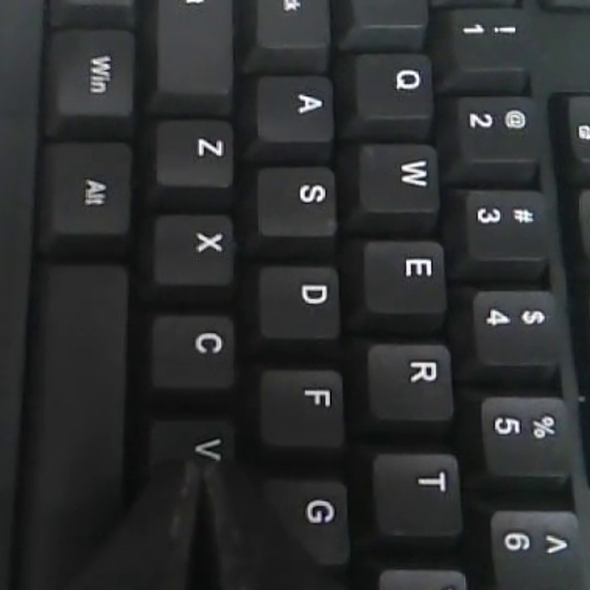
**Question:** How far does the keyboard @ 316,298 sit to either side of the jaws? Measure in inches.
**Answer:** right: 0.8

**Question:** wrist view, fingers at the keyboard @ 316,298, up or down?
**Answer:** up

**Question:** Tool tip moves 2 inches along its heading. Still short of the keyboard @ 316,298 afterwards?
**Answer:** no

